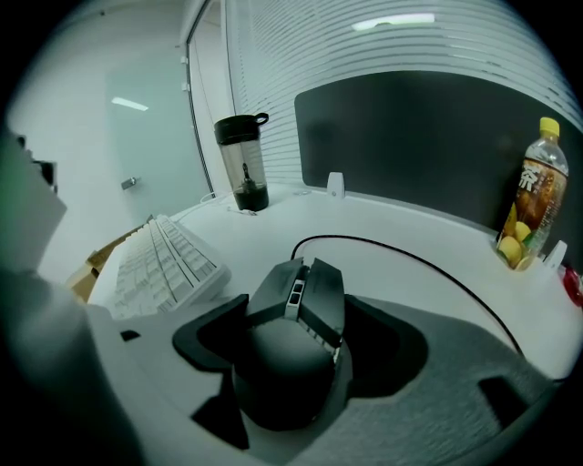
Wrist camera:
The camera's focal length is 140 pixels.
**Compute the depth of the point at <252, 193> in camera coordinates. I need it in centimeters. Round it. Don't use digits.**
Twenty-eight centimetres

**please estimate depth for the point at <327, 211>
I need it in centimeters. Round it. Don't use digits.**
Twenty-six centimetres

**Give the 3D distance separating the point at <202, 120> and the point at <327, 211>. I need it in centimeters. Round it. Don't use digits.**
One hundred sixty-four centimetres

